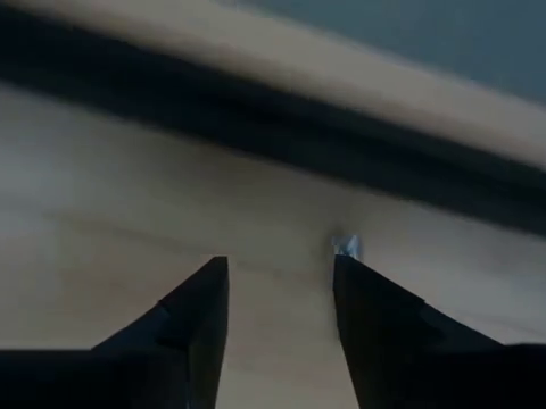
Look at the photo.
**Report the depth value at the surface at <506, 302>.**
14.2 centimetres

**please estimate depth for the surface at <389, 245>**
13.2 centimetres

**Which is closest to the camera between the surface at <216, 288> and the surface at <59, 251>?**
The surface at <216, 288>

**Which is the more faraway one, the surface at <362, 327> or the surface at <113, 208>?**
The surface at <113, 208>

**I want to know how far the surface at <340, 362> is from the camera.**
13.5 centimetres

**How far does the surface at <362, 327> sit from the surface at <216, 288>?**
3.3 centimetres

